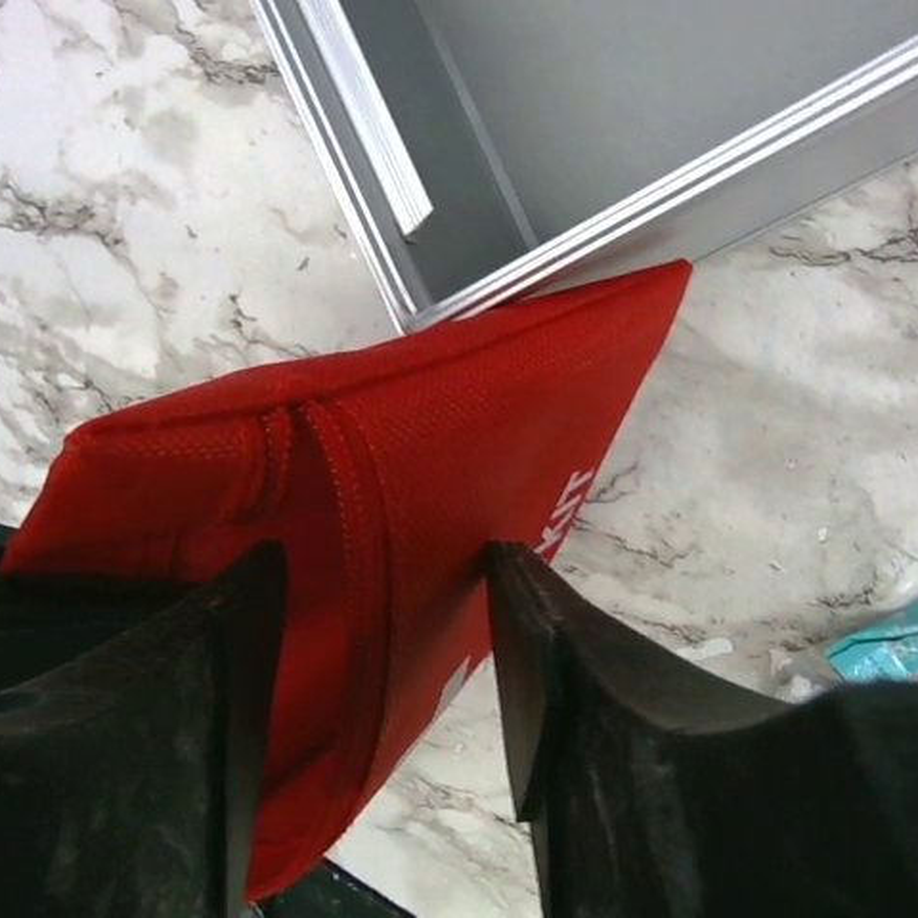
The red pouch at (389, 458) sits 4.2 cm from the gripper's fingertips.
